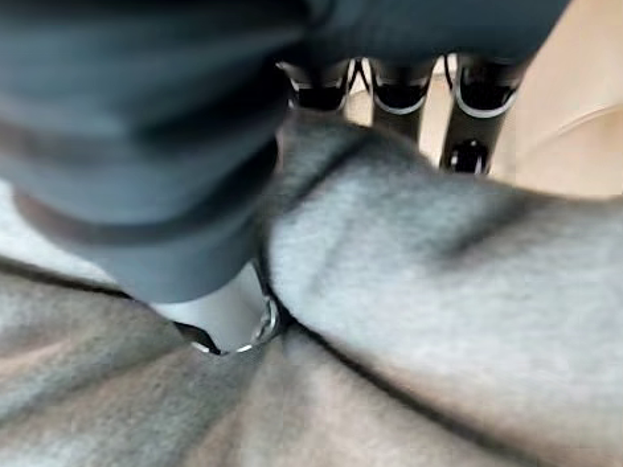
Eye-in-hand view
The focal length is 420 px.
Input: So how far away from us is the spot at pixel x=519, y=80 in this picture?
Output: 11.2 centimetres
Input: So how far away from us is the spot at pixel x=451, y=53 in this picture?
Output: 8.1 centimetres
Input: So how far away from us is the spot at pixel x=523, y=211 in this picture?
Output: 7.6 centimetres
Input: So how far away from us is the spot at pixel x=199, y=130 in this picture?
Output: 5.7 centimetres
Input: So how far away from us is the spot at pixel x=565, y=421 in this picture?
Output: 7.1 centimetres
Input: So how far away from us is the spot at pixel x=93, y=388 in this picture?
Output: 8.4 centimetres
